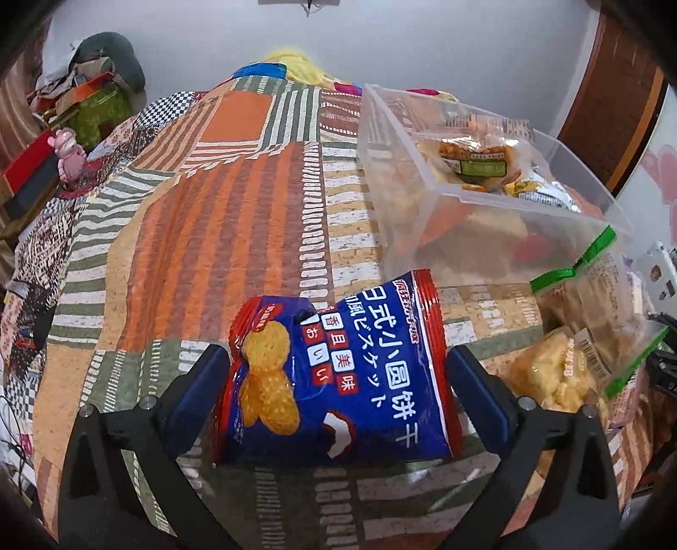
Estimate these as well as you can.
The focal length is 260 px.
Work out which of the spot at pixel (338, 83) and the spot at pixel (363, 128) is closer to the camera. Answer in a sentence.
The nearer one is the spot at pixel (363, 128).
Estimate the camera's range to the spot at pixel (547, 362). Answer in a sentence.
It's 8.6 cm away.
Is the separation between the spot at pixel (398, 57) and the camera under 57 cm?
No
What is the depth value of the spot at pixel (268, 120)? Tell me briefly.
41.7 cm.
